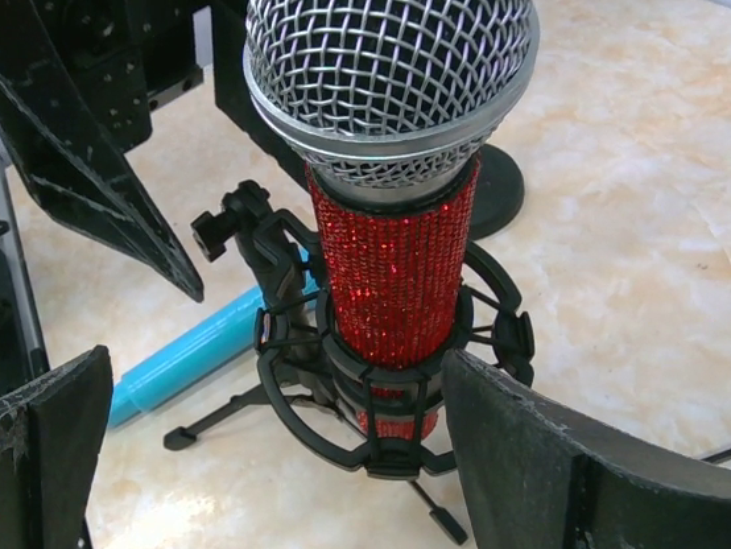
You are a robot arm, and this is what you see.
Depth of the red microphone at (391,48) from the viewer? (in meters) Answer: 0.088
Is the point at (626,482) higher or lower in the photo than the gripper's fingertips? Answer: lower
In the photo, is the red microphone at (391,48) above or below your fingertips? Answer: above
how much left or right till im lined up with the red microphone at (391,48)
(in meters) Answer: 0.019 right
